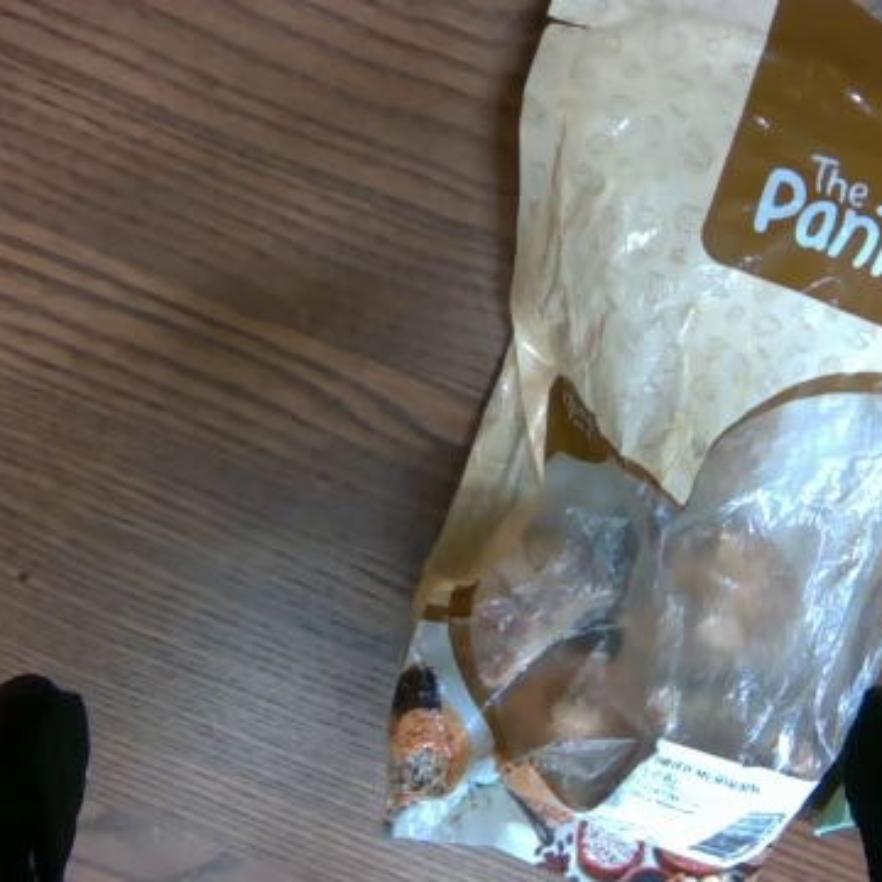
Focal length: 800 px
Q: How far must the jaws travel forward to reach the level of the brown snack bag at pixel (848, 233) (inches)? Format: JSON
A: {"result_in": 3.5}
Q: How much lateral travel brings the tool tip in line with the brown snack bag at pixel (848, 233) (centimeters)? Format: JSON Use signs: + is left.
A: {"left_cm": -8.0}
